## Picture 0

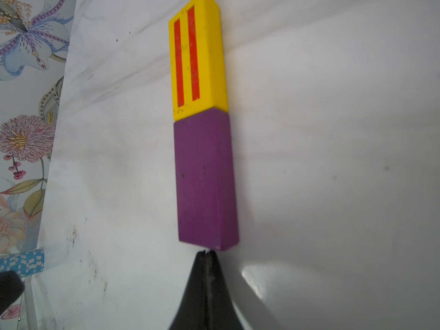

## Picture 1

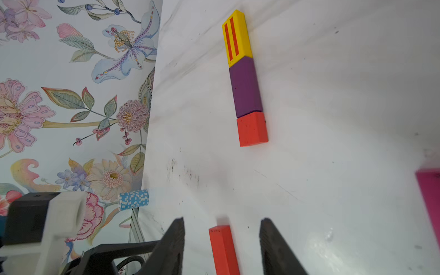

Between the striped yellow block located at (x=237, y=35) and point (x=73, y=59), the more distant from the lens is point (x=73, y=59).
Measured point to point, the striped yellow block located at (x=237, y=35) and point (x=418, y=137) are 0.177 meters apart.
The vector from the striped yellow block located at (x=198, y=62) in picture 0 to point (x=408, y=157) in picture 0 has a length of 0.083 meters.
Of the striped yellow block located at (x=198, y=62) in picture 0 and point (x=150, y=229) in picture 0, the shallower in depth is the striped yellow block located at (x=198, y=62) in picture 0.
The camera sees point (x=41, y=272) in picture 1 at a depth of 0.145 meters.
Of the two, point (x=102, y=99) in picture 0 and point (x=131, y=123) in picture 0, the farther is point (x=102, y=99) in picture 0.
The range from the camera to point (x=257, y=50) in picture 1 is 0.202 meters.
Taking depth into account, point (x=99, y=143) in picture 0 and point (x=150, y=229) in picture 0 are 0.116 meters apart.
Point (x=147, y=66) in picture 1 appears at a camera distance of 0.510 meters.
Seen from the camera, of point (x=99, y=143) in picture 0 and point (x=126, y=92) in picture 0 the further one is point (x=99, y=143) in picture 0.
